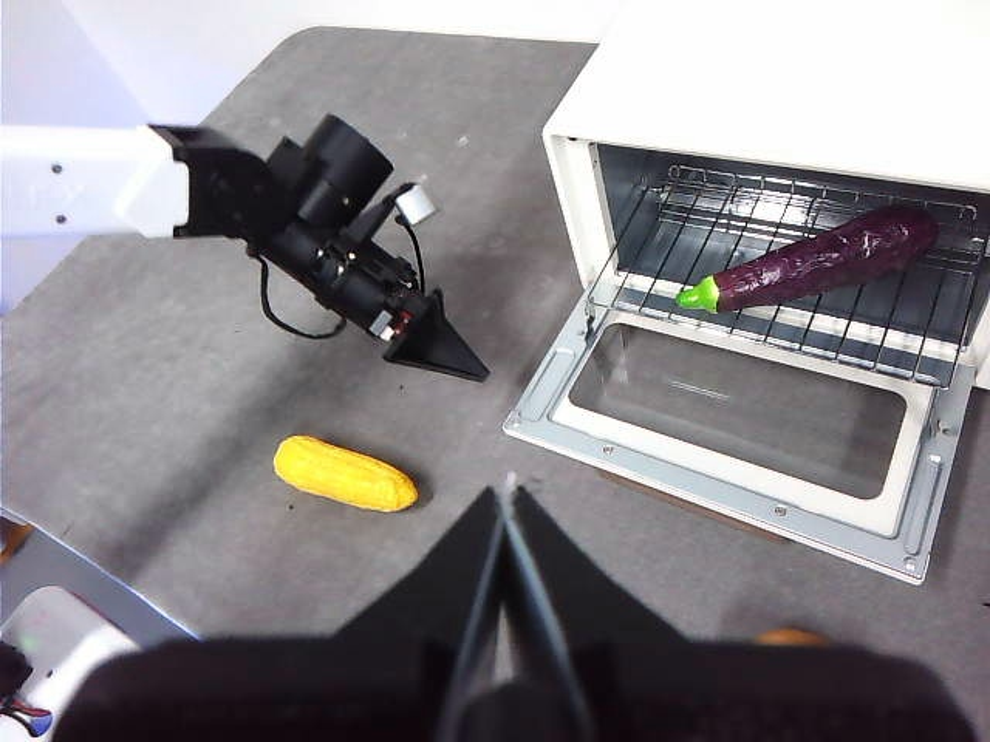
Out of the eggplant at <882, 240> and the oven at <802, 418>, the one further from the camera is the oven.
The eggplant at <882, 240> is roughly 37 mm across.
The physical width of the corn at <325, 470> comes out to 39 mm.
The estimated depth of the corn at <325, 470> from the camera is 560 mm.
